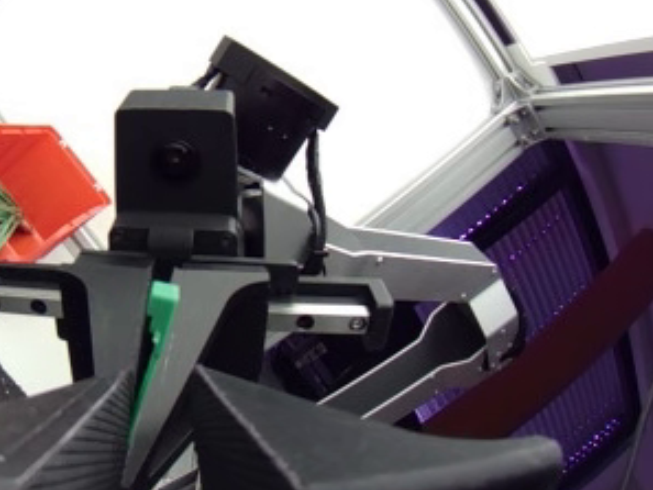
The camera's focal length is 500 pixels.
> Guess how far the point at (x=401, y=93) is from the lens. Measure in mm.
802 mm
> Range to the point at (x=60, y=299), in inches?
6.4 in
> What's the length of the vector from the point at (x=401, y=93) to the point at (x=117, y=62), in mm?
464 mm
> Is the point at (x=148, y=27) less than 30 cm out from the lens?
No
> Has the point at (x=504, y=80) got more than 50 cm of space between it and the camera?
Yes
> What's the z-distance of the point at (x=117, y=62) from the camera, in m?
0.700 m
